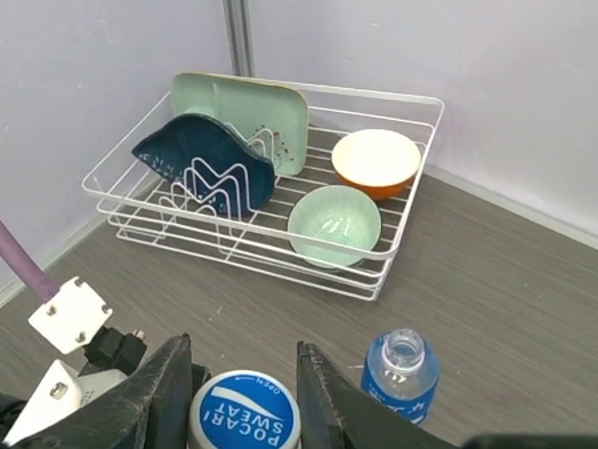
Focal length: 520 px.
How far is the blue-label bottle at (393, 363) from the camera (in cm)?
39.3
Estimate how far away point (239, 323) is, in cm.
65.3
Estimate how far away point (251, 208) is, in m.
0.721
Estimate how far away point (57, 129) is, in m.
0.716
